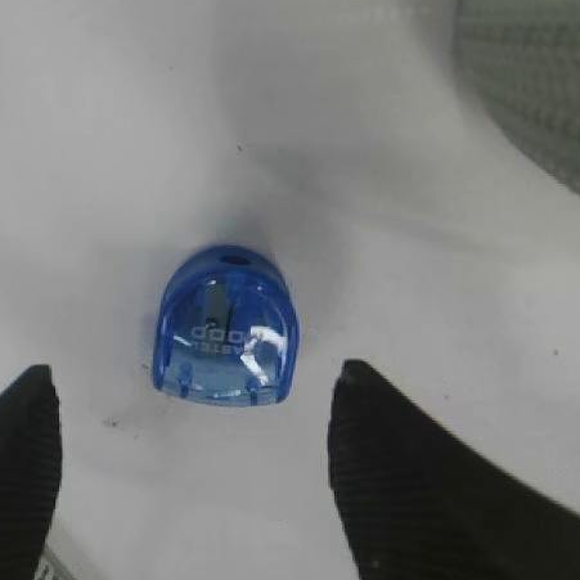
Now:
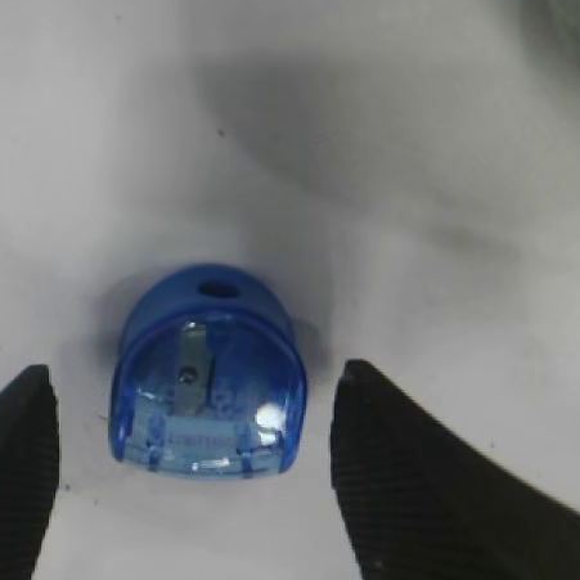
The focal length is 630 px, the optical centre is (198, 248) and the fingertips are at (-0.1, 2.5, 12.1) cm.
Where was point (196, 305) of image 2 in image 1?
[217, 268]
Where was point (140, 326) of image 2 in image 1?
[178, 284]
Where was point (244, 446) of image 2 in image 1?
[252, 383]
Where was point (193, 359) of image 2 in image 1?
[215, 310]
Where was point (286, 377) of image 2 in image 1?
[284, 326]
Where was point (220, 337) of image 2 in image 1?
[236, 291]
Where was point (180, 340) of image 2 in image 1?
[206, 294]
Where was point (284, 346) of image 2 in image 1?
[283, 302]
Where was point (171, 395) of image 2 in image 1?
[199, 334]
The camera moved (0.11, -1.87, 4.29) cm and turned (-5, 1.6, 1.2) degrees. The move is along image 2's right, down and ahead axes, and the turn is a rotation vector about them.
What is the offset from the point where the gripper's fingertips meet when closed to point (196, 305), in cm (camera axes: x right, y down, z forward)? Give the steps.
Same point in image 1: (217, 268)
Lens distortion: small
Without the rotation = (217, 268) rotated by (5, -1.6, -1.2) degrees = (199, 213)
Shift in y = 213 − 305 = -92 px
Pixels from centre = 213 − 248 = -35 px
Depth = (focal length × move down − pixels from centre × move ahead) ÷ shift = (630 × (-1.87) − (-35) × 4.29) ÷ (-92) = (-1178.1 − (-150.15)) ÷ (-92) = -1027.95 ÷ (-92) = 11.2 cm
Right of the camera = (x − centre x) × depth ÷ focal length = (196 − 198) × 11.2 ÷ 630 = 0.0 cm
Down from the camera = (y − centre y) × depth ÷ focal length = (305 − 248) × 11.2 ÷ 630 = 1.0 cm
Offset = (right, down, depth) − fingertips = (0.0, 1.0, 11.2) − (-0.1, 2.5, 12.1) = (0.1, -1.5, -0.9) cm
Would closing now pinch that exact spot? maybe
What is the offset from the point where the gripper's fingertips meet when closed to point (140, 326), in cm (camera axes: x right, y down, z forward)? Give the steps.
Same point in image 1: (178, 284)
Lens distortion: small
Without the rotation = (178, 284) rotated by (5, -1.6, -1.2) degrees = (161, 230)
Shift in y = 230 − 326 = -96 px
Pixels from centre = 230 − 248 = -18 px
Depth = (focal length × move down − pixels from centre × move ahead) ÷ shift = (630 × (-1.87) − (-18) × 4.29) ÷ (-96) = (-1178.1 − (-77.22)) ÷ (-96) = -1100.88 ÷ (-96) = 11.5 cm
Right of the camera = (x − centre x) × depth ÷ focal length = (140 − 198) × 11.5 ÷ 630 = -1.1 cm
Down from the camera = (y − centre y) × depth ÷ focal length = (326 − 248) × 11.5 ÷ 630 = 1.4 cm
Offset = (right, down, depth) − fingertips = (-1.1, 1.4, 11.5) − (-0.1, 2.5, 12.1) = (-1.0, -1.1, -0.6) cm
Would closing now pinch that exact spot? maybe
